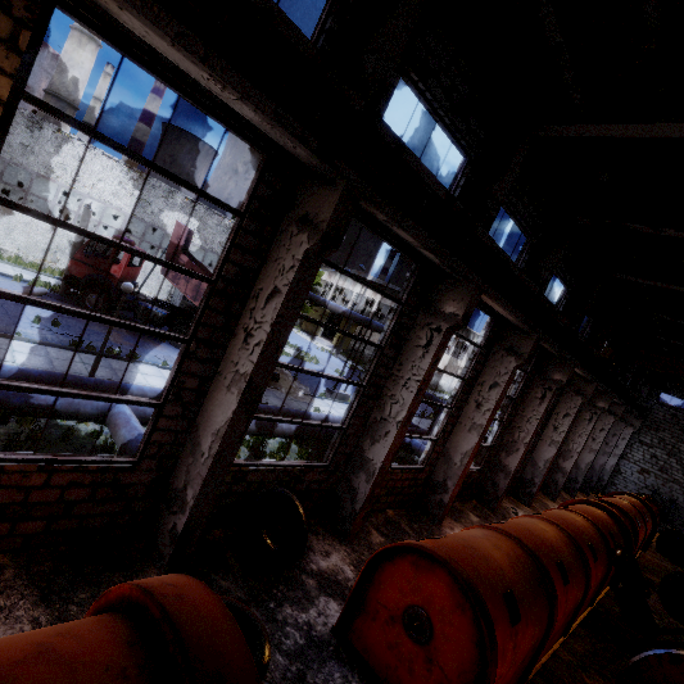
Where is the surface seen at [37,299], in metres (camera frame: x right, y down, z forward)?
(-3.54, -0.50, 4.55)

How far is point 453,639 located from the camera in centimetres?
577

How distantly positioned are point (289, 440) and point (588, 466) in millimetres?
20568

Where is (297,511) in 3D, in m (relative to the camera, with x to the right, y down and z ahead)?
(-0.92, 3.35, 8.22)

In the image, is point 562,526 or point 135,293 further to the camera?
point 135,293

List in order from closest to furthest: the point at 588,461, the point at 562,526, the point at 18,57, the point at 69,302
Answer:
the point at 18,57 < the point at 562,526 < the point at 69,302 < the point at 588,461

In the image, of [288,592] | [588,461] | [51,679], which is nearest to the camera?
[51,679]

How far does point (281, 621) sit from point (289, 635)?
10.0 inches

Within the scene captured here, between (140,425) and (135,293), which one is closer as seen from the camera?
(140,425)

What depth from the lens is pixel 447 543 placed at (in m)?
6.81

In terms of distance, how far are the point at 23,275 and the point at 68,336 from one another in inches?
351

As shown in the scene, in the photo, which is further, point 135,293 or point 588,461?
point 588,461

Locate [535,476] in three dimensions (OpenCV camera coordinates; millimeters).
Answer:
(8885, 6192, 19779)

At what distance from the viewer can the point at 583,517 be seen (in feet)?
41.3

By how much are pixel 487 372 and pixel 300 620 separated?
8.79 meters

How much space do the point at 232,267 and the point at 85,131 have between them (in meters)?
2.43

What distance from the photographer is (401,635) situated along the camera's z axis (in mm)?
6219

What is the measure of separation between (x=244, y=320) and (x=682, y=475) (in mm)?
36467

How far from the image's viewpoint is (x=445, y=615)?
5.90 metres

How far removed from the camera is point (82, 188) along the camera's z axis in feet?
77.3

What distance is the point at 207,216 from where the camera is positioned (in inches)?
1153

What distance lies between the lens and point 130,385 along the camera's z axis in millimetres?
10160

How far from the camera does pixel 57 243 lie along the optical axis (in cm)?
2368
